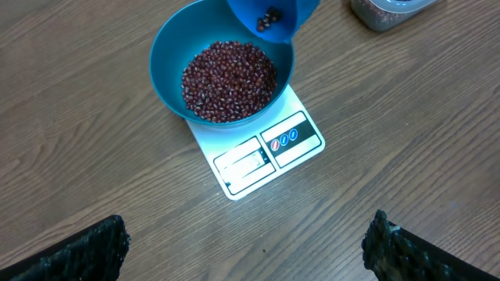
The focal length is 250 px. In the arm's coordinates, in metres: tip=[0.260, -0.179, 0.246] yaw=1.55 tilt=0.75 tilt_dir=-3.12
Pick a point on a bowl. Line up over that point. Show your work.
Bowl: pixel (205, 23)
Spot straight below the gripper: (258, 221)
Error right in the image ~ -0.068 m
Error up in the image ~ 0.251 m
Image right, in the arm's axes = (cos(yaw), sin(yaw)) = (cos(1.55), sin(1.55)) = (0.021, 1.000)
Image up, in the arm's axes = (-sin(yaw), cos(yaw)) = (-1.000, 0.021)
Move = error right * image right + error up * image up = -0.068 * (0.021, 1.000) + 0.251 * (-1.000, 0.021) = (-0.252, -0.063) m
Goal = tip + move = (0.260, -0.179) + (-0.252, -0.063) = (0.008, -0.242) m
Length of the move = sqrt((-0.252)**2 + (-0.063)**2) = 0.260 m
Lined up to begin with (within 0.02 m)? 0.260 >= 0.02, so no
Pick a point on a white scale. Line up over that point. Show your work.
White scale: pixel (252, 151)
Spot straight below the gripper: (258, 221)
Error right in the image ~ -0.007 m
Error up in the image ~ 0.090 m
Image right, in the arm's axes = (cos(yaw), sin(yaw)) = (cos(1.55), sin(1.55)) = (0.021, 1.000)
Image up, in the arm's axes = (-sin(yaw), cos(yaw)) = (-1.000, 0.021)
Move = error right * image right + error up * image up = -0.007 * (0.021, 1.000) + 0.090 * (-1.000, 0.021) = (-0.090, -0.005) m
Goal = tip + move = (0.260, -0.179) + (-0.090, -0.005) = (0.170, -0.184) m
Length of the move = sqrt((-0.090)**2 + (-0.005)**2) = 0.090 m
Lined up to begin with (within 0.02 m)? 0.090 >= 0.02, so no
